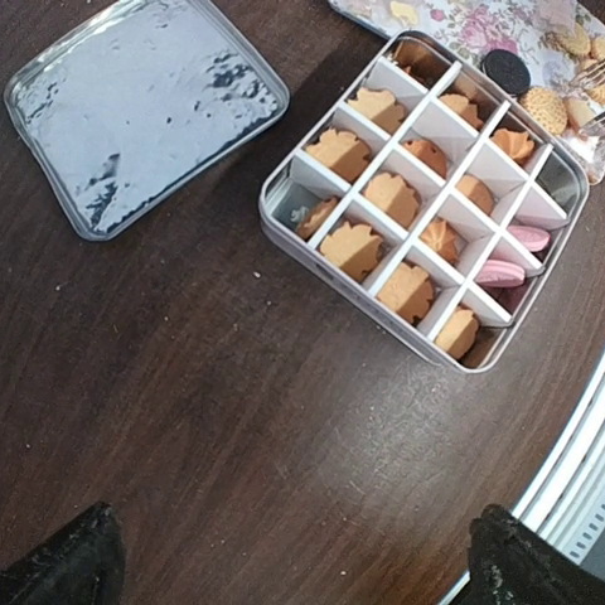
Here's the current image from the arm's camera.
**Suppose a camera move to centre the pink cookie located at (498, 274) is too small. Which side of centre will the pink cookie located at (498, 274) still be on, right or left?**
Right

**If you convert top-origin pixel y to y-up coordinates using y' = height - y, which has the larger y', the pink cookie located at (498, 274) or the golden cookie located at (542, 103)?**
The golden cookie

**Does the right half of the photo contain more or less of the floral tray located at (475, 28) than the left half?**
More

